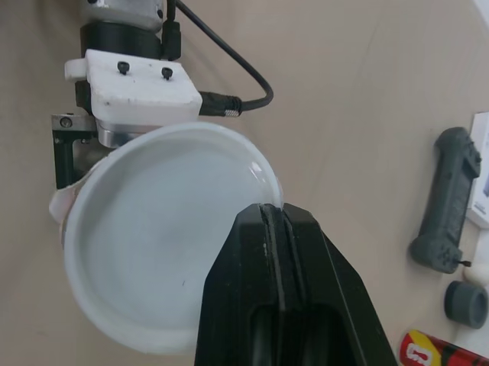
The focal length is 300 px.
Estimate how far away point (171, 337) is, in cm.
9.1
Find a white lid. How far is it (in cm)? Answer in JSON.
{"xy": [153, 213], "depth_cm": 9.8}
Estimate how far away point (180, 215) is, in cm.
10.1
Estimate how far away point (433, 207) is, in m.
0.468
